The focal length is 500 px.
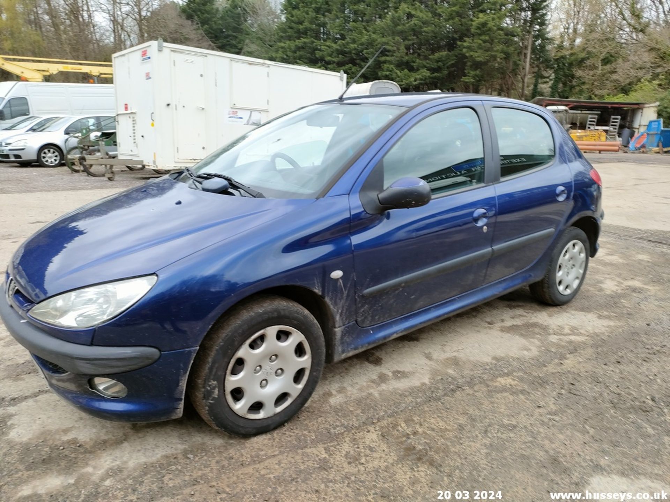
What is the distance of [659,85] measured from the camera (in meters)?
31.9

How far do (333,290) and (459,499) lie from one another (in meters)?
1.06

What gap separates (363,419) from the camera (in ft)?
8.28

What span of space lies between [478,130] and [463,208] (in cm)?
63

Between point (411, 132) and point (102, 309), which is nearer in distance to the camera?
point (102, 309)

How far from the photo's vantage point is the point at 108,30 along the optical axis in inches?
1198

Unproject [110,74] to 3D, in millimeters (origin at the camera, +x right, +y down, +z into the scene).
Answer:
(-8505, -6681, 19000)

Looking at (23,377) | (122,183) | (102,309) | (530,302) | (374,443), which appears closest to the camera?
(102,309)

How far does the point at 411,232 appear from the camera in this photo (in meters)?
2.75

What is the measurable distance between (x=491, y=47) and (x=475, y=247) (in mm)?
30452

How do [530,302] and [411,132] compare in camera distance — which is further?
[530,302]

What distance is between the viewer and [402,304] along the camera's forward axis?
9.36ft

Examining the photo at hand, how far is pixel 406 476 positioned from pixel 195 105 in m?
9.78

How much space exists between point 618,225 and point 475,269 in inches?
214

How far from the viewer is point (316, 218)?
2.42 meters

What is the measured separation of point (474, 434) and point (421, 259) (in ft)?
3.13

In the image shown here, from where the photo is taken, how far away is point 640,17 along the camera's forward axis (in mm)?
31578

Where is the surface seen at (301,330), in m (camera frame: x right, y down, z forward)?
(-0.16, 0.38, 2.37)

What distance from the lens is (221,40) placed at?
40.6m

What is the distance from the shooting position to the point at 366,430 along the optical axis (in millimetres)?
2438

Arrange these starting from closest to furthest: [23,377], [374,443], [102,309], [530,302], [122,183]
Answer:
[102,309], [374,443], [23,377], [530,302], [122,183]

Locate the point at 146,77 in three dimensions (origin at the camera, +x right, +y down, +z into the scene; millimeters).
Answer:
(-3833, -3521, 10195)

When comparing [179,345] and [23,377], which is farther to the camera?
[23,377]
